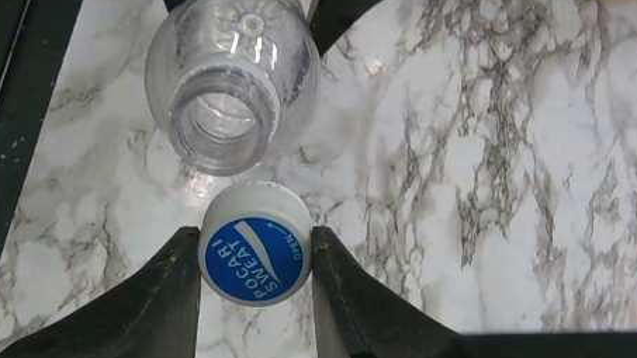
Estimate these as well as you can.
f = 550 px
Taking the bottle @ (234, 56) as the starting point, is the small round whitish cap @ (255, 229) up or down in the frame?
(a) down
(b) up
a
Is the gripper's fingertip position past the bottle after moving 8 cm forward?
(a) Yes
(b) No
a
